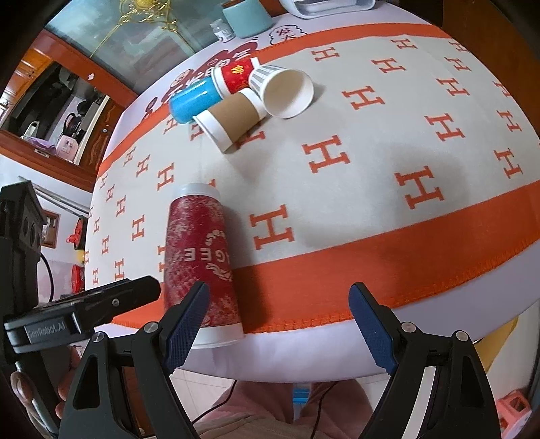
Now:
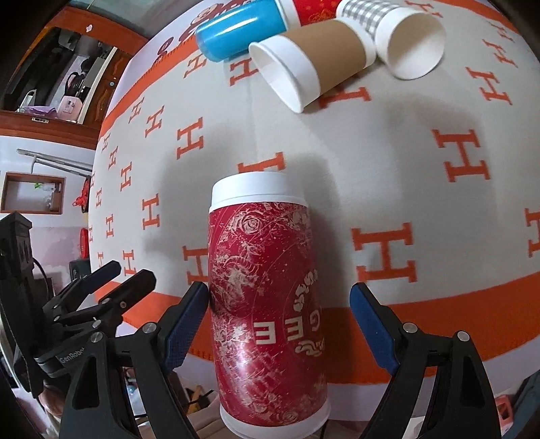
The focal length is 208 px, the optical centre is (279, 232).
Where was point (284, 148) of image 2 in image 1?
[215, 176]
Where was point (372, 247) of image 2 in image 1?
[262, 223]
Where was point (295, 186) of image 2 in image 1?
[210, 190]
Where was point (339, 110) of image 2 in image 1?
[246, 148]
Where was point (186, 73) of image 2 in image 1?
[165, 130]
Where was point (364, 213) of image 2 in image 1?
[256, 204]
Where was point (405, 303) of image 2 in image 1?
[290, 257]
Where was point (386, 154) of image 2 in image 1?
[270, 168]
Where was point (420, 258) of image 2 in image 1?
[294, 224]
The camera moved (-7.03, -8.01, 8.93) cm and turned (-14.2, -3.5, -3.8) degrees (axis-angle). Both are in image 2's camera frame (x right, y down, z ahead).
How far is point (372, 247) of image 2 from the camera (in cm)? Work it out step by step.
Same point in image 1: (262, 223)
Lens distortion: too large to triangulate
Estimated depth: about 14.0 cm
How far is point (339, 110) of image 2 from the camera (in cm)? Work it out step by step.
Same point in image 1: (246, 148)
Lens distortion: too large to triangulate
Estimated depth: about 14.7 cm
